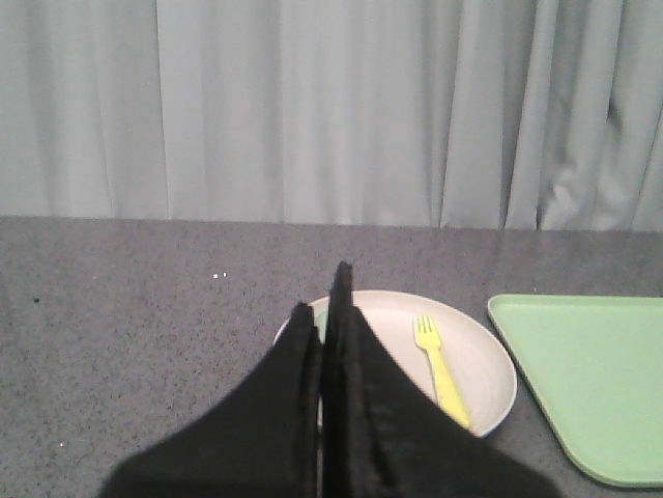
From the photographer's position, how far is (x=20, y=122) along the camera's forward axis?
747 millimetres

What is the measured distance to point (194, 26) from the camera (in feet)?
2.30

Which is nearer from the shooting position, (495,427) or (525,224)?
(495,427)

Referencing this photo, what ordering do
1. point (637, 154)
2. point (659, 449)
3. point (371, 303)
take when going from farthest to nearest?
point (637, 154)
point (371, 303)
point (659, 449)

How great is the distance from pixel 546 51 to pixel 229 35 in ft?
1.48

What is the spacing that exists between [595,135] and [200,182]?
0.61 metres

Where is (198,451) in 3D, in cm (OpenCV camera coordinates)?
(-1.6, 2.7, 6.0)

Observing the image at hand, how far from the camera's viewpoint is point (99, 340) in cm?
52.9

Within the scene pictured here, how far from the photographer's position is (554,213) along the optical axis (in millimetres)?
847

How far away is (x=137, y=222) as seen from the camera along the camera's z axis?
0.80 meters

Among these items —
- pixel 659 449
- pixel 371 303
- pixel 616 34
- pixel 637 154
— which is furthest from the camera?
pixel 637 154

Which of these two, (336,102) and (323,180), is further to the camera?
(323,180)

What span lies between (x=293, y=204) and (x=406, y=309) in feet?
1.03

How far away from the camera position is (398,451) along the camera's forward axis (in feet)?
0.21

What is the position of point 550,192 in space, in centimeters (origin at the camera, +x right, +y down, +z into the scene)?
(35.8, -5.5, 83.9)

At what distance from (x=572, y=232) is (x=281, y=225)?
481 mm

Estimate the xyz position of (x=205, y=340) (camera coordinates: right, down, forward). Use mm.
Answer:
(-133, 120, 535)

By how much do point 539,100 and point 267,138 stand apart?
409 millimetres

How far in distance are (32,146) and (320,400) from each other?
2.655 feet

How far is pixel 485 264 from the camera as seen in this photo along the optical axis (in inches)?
28.58

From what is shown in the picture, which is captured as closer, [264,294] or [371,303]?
[371,303]

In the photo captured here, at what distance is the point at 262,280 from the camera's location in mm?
655

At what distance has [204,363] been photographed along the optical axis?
19.79 inches
